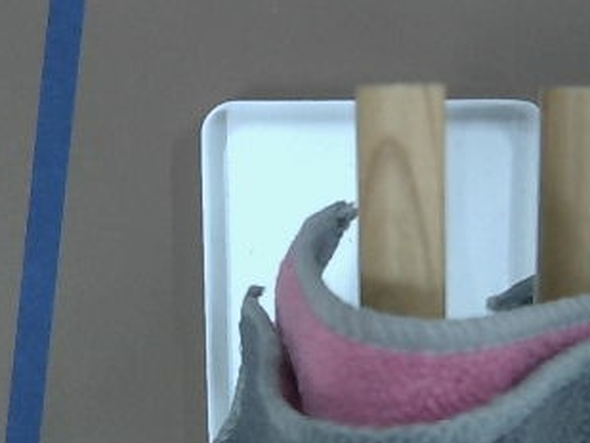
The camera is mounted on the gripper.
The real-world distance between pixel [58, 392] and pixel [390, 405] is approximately 17.9 cm.
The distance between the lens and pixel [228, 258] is 27.3 cm.
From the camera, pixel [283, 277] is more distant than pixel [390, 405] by 2.6 cm.
